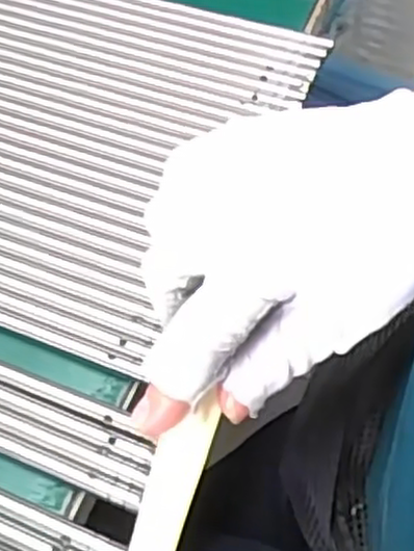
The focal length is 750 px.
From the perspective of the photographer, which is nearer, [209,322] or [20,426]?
[209,322]

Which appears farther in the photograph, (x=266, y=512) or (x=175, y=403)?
(x=266, y=512)

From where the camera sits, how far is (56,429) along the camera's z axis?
0.944 feet

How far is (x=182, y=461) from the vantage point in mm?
264

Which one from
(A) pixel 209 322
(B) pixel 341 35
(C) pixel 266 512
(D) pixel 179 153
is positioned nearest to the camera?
(A) pixel 209 322

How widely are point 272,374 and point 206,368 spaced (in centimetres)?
2.6

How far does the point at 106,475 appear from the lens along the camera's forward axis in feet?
0.92

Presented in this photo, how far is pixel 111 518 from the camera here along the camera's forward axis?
274 millimetres

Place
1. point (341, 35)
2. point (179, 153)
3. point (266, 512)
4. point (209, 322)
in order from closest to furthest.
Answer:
1. point (209, 322)
2. point (179, 153)
3. point (266, 512)
4. point (341, 35)

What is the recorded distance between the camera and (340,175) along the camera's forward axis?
0.859 feet

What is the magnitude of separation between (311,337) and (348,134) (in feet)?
0.24

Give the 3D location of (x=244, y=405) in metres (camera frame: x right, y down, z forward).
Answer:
(0.012, 0.043, 0.255)

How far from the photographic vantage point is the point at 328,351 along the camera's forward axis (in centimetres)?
25.5

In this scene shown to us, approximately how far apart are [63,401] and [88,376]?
16mm

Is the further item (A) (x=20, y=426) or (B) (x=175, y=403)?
(A) (x=20, y=426)

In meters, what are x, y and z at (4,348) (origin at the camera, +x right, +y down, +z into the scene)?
(-0.082, 0.030, 0.307)

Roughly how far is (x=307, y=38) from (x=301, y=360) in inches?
7.80

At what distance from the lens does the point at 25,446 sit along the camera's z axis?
285 millimetres

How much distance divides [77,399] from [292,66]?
0.653ft

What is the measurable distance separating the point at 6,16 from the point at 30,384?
0.698ft

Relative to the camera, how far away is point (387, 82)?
76.7 cm

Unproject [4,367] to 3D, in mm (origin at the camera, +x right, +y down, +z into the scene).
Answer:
(-80, 36, 299)

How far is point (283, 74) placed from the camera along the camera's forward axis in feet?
1.23
